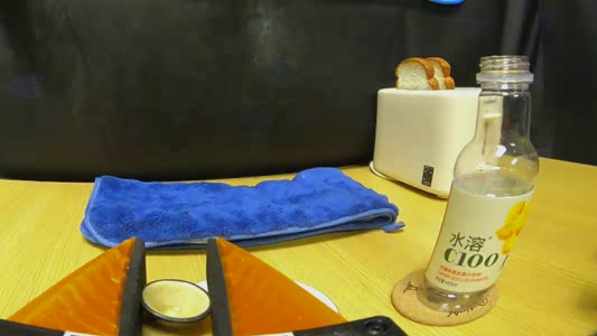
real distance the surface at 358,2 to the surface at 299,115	239mm.
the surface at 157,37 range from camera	431mm.
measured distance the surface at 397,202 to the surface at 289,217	202mm.
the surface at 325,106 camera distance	583mm.
